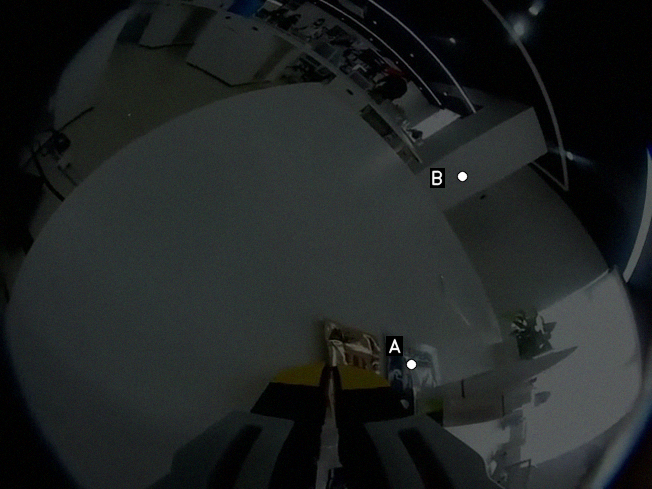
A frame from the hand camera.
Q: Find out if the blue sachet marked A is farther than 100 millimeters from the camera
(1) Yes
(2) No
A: 1
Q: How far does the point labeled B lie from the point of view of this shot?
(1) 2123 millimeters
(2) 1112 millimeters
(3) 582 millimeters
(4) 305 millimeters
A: 1
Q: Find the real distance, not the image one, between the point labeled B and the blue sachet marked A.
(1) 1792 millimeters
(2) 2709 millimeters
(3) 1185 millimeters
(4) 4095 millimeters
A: 2
